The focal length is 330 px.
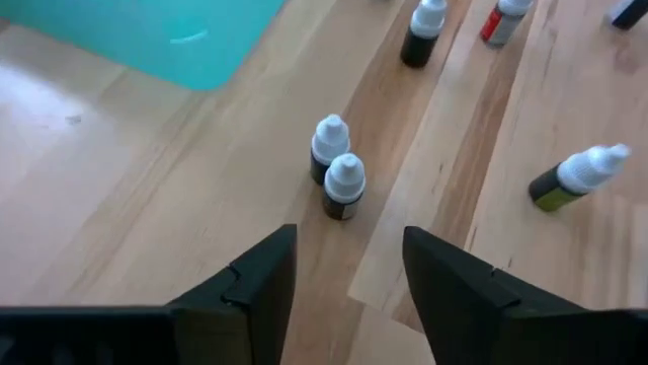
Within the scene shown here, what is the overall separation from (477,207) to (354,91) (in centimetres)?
9.9

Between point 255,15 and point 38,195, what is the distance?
0.157 metres

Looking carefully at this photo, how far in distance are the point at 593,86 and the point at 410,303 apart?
7.43 inches

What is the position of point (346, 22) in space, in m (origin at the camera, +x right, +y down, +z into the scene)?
(0.014, -0.113, 0.227)

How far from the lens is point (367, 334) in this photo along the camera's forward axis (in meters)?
0.152

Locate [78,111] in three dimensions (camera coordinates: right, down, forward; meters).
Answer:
(-0.147, -0.045, 0.192)

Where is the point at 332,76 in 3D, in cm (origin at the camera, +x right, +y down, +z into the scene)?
(0.4, -7.0, 20.9)

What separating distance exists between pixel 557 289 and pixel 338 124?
0.448 ft

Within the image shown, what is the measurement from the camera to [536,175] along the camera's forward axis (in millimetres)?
186

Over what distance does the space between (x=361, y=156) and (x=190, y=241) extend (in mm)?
102

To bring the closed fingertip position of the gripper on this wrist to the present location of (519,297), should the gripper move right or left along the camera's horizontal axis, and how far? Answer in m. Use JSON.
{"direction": "right", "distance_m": 0.027}

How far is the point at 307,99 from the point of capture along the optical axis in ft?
0.660

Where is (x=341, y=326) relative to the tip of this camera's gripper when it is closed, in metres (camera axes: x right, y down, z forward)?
(-0.003, 0.047, 0.043)

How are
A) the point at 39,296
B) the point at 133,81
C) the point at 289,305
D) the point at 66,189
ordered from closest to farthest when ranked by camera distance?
the point at 289,305 < the point at 39,296 < the point at 66,189 < the point at 133,81

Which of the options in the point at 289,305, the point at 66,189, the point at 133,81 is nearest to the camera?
the point at 289,305

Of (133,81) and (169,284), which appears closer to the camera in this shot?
(169,284)

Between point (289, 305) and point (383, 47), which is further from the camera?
point (383, 47)

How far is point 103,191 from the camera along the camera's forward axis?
0.174m

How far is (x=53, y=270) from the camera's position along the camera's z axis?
158 millimetres

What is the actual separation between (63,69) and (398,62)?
21.3cm

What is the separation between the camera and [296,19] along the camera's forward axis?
22.7 cm

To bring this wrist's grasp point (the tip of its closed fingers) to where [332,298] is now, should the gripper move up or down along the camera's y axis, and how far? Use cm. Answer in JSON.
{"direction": "down", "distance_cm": 3.5}

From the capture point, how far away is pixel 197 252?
0.538 feet

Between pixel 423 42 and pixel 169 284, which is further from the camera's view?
pixel 423 42

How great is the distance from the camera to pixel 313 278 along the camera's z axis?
0.161 meters

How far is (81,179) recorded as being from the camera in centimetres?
17.6

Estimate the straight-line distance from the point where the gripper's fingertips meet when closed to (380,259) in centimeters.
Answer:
6.1
